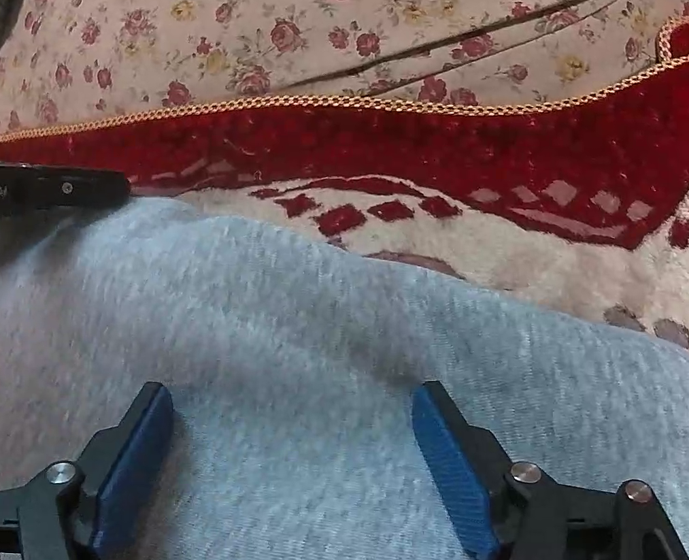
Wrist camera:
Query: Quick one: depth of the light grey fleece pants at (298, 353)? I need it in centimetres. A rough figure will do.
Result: 12 centimetres
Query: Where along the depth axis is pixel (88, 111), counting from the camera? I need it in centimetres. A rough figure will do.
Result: 35 centimetres
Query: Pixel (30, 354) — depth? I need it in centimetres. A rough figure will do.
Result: 12 centimetres
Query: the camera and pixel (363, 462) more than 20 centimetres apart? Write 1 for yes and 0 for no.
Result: 0
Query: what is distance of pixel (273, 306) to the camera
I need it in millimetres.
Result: 126 millimetres
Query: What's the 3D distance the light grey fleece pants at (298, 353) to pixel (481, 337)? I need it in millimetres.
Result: 53 millimetres
